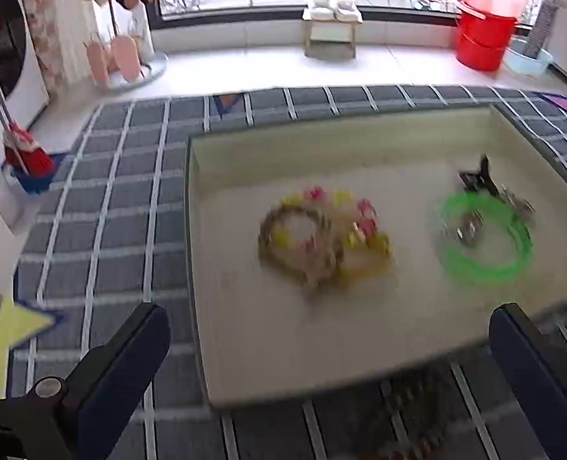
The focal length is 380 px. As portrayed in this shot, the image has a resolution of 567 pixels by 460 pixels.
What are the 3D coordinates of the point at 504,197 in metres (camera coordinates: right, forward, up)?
(0.177, 0.272, 0.023)

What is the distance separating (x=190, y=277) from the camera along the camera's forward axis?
20.6cm

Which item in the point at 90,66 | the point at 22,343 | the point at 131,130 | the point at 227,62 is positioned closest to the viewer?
the point at 22,343

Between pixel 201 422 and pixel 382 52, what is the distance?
193.9cm

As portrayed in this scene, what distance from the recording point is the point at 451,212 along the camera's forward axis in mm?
257

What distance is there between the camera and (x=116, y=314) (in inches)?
8.93

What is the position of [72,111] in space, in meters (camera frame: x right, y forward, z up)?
(-0.950, 1.461, 0.491)

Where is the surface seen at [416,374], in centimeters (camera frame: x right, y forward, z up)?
(6.7, 18.2, -7.7)

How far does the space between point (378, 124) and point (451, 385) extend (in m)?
0.218

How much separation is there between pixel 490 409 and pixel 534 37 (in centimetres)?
217.0

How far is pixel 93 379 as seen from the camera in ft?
0.243

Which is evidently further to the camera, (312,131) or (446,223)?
(312,131)

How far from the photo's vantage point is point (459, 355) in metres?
0.186

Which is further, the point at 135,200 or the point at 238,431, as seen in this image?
the point at 135,200

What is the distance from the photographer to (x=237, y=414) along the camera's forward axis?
186 millimetres

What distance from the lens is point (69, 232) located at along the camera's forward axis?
0.891 ft

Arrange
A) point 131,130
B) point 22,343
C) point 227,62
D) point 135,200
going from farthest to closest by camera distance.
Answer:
point 227,62 > point 131,130 > point 135,200 > point 22,343

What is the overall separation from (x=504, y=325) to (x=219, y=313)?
167mm

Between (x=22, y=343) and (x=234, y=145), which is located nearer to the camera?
(x=22, y=343)

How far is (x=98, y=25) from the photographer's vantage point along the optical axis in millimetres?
1484

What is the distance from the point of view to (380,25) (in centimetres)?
173.9

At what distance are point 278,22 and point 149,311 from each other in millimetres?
1948

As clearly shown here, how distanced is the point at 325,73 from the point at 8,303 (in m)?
1.603
